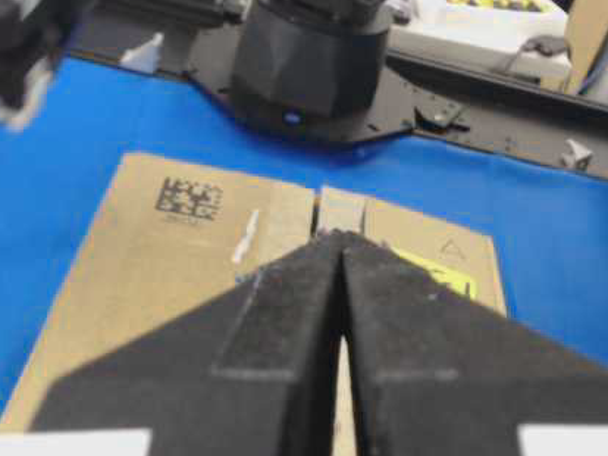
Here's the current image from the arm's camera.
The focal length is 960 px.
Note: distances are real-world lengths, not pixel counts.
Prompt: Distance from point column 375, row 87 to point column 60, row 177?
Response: Approximately 29.1 centimeters.

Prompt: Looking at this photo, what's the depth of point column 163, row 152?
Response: About 73.1 centimeters from the camera.

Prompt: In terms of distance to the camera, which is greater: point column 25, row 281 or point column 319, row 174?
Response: Point column 319, row 174 is deeper.

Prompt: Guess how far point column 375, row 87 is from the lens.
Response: Around 82.7 centimeters.

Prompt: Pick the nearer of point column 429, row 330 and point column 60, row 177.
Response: Closer: point column 429, row 330

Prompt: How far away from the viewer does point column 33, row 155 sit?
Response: Roughly 68.6 centimeters.

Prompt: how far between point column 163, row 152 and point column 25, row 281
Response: They're about 18.9 centimeters apart.

